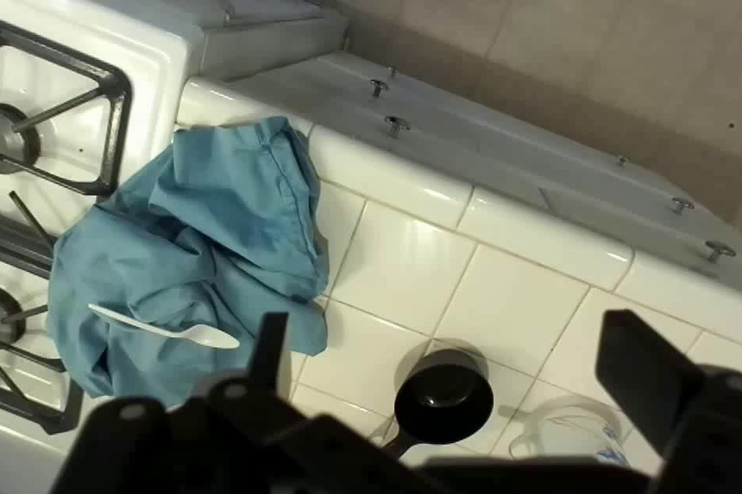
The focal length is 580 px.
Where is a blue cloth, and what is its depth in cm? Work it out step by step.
Pixel: (227, 210)
Opposite edges: (48, 283), (326, 248)
Apparent size = √((326 − 48)² + (283 − 248)²) = 280 px
Real size ≈ 28.1 cm
Depth = focal length × real size / apparent size = 580 × 28.1 / 280 = 58.2 cm
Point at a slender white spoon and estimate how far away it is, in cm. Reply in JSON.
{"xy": [203, 335], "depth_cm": 55.2}
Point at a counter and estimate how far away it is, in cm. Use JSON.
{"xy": [407, 266], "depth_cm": 57.3}
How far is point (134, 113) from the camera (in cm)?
54.7
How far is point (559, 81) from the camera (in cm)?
145.1
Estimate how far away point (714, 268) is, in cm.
63.1
